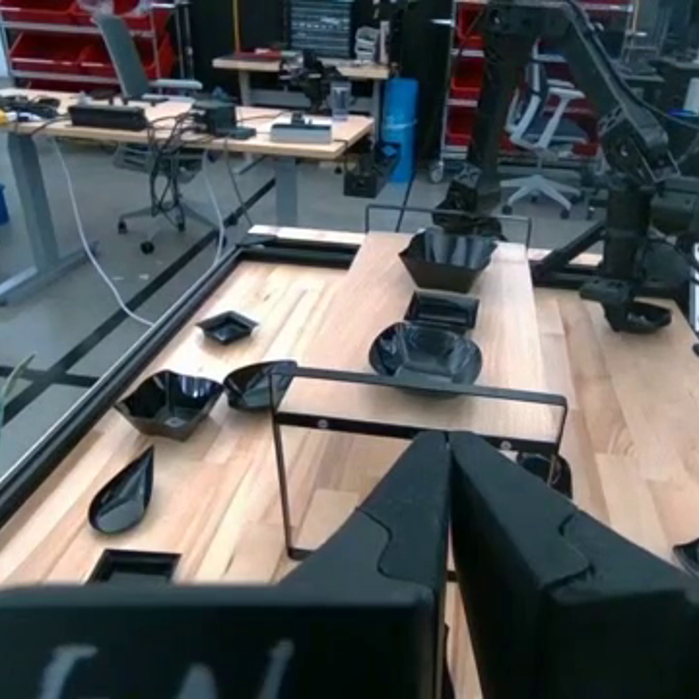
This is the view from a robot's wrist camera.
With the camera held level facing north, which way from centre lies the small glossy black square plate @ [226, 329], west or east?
west
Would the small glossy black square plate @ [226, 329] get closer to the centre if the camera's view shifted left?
yes
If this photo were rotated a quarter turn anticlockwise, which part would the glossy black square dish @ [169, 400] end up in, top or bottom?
bottom
